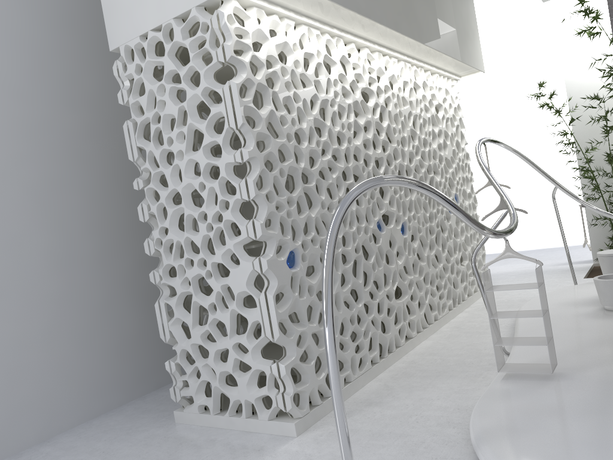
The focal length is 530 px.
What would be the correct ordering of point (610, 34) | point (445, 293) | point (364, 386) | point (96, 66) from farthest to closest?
point (610, 34)
point (445, 293)
point (96, 66)
point (364, 386)

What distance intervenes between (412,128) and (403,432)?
12.1 ft

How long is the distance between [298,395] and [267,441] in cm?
40

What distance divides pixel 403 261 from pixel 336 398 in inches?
117

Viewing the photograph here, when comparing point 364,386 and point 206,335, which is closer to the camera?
point 206,335

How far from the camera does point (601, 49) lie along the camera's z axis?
816 centimetres

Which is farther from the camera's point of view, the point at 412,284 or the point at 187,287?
the point at 412,284

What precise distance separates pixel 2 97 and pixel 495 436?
464 centimetres

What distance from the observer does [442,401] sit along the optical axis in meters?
3.92

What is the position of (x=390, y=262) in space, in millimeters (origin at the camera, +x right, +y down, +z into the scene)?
(837, 327, 5323)

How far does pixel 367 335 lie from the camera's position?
186 inches

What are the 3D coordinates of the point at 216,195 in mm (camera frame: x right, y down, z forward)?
(-684, -261, 4032)

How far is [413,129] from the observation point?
6.17 meters

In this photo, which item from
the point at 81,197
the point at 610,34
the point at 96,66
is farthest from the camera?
the point at 610,34

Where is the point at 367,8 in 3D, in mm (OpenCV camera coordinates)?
(532, -1924, 4606)

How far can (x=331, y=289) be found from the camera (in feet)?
8.83

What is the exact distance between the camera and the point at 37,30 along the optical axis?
4.94 meters

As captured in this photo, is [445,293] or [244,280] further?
[445,293]

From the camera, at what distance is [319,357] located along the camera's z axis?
4.13m

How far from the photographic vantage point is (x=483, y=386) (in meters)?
4.06

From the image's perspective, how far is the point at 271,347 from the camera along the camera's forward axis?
481 cm

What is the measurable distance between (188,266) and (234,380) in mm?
1349

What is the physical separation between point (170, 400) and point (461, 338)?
9.77 feet
